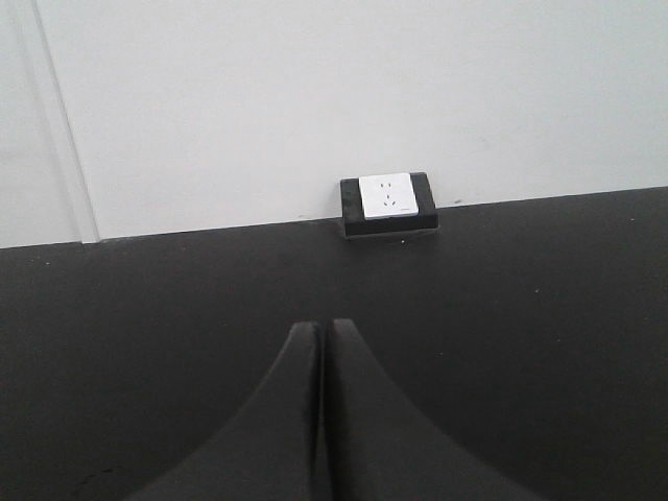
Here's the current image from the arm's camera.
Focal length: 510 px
Operator: Tell me which of the spot at pixel (146,335) and the spot at pixel (187,442) is more distant from the lens.
Robot: spot at pixel (146,335)
Operator: Distance of the spot at pixel (36,282) from the lens, in centimetres? Just the number.
Robot: 74.5
Operator: Please identify which of the spot at pixel (104,195) and the spot at pixel (148,367) is nearest the camera.
Robot: spot at pixel (148,367)
Operator: Find the depth of the spot at pixel (17,39). [centimetres] Just the number.
Robot: 75.6
Operator: The spot at pixel (36,282) and the spot at pixel (104,195): distance, in centimetres? Just the number.
Robot: 17.9
Operator: Estimate depth: the spot at pixel (492,402). [centimetres] Just the number.
Robot: 44.7
